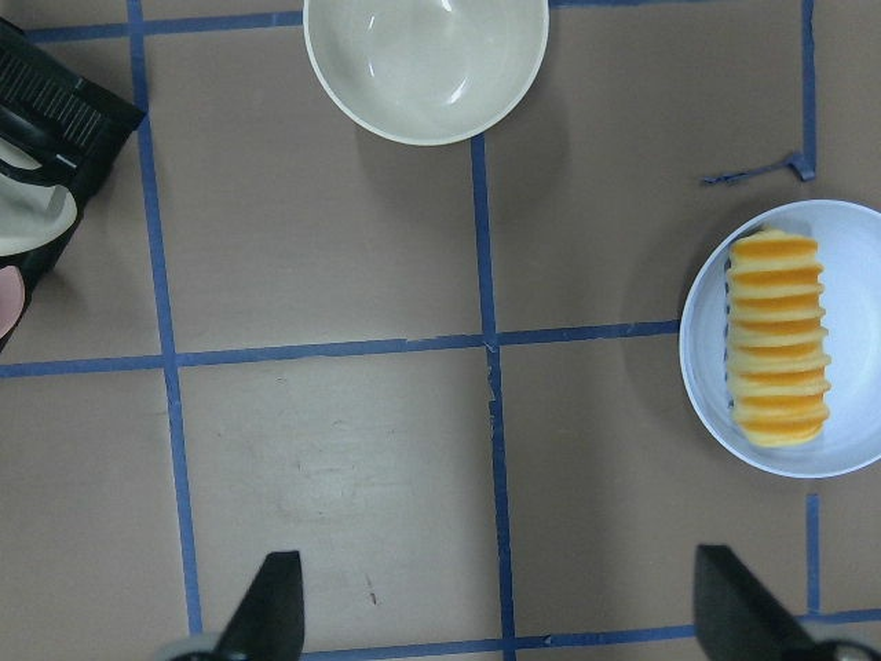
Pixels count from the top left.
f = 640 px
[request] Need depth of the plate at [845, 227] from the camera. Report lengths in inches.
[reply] 18.2 inches
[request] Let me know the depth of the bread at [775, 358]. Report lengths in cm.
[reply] 44.5 centimetres
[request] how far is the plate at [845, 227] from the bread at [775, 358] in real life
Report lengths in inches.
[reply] 4.4 inches
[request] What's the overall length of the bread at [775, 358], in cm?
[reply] 15.1 centimetres
